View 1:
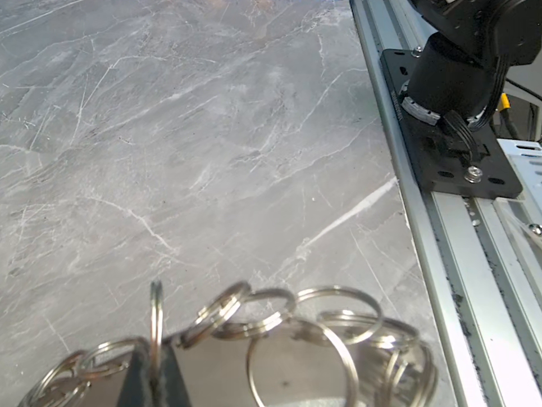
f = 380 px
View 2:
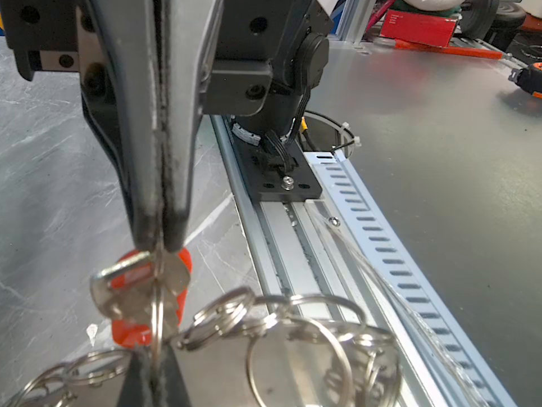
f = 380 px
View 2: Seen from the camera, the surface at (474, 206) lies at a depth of 445 millimeters.
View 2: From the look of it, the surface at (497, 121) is 597 millimeters from the camera.
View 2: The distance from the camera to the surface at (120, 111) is 75 millimeters.
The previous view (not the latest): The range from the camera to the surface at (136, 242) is 274 millimeters.
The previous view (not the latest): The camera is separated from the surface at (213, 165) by 336 millimeters.
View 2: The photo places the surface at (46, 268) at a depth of 252 millimeters.
